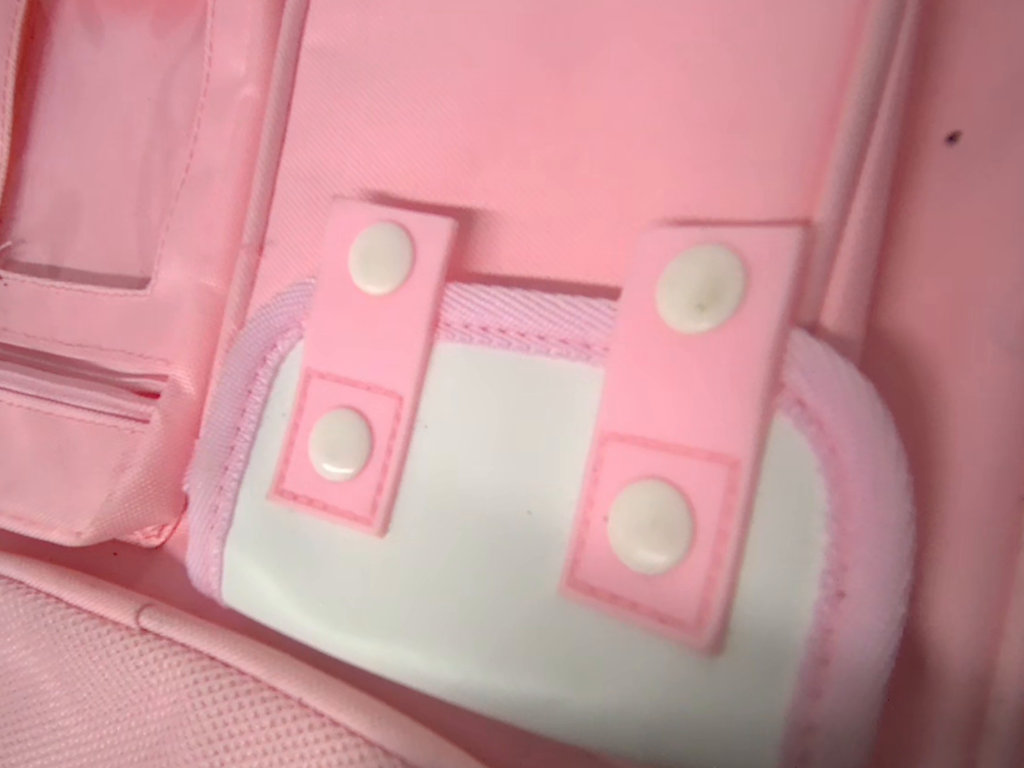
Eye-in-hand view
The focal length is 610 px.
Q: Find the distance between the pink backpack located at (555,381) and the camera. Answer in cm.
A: 9.4 cm, roughly.
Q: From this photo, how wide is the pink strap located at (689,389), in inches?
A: It's about 0.9 in across.
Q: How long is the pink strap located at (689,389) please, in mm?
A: 54 mm.
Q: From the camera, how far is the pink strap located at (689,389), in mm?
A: 86 mm or so.
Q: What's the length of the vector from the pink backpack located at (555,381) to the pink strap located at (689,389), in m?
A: Somewhere around 0.020 m.
